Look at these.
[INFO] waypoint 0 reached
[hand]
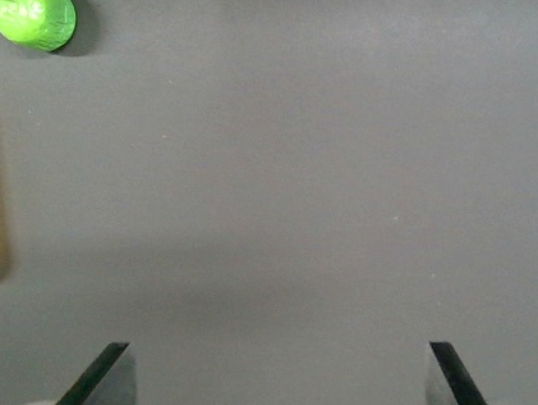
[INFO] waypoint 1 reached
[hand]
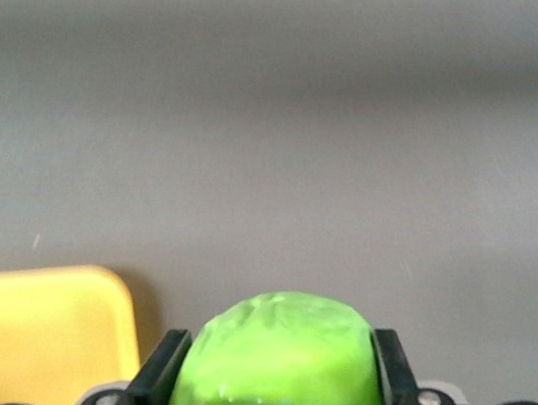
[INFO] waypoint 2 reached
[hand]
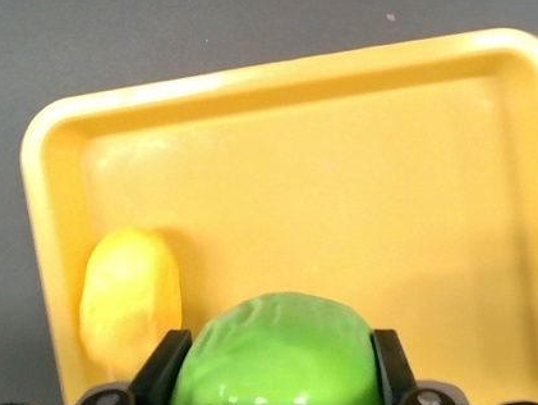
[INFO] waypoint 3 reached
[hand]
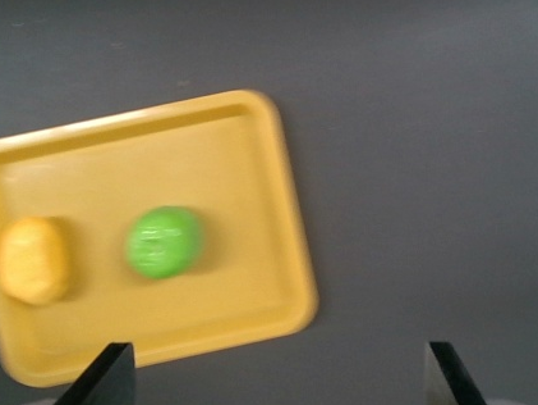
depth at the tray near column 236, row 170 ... 540 mm
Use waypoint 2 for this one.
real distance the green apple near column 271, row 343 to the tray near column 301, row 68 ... 206 mm
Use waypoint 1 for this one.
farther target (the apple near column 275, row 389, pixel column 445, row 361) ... Pixel column 445, row 361
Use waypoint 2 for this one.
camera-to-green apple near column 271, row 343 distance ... 118 mm
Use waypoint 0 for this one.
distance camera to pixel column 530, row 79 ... 532 mm
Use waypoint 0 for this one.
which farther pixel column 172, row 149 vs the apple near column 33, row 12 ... Pixel column 172, row 149
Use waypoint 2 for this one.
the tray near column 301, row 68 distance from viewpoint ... 289 mm
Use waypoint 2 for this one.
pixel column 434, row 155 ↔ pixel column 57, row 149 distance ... 234 mm
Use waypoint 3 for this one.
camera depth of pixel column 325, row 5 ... 524 mm
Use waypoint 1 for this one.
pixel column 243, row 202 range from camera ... 423 mm
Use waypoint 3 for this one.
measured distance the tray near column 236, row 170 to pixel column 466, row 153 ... 256 mm
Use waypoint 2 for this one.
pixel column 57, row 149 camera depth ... 311 mm
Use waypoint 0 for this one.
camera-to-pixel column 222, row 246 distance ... 608 mm
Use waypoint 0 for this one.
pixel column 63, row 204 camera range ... 614 mm
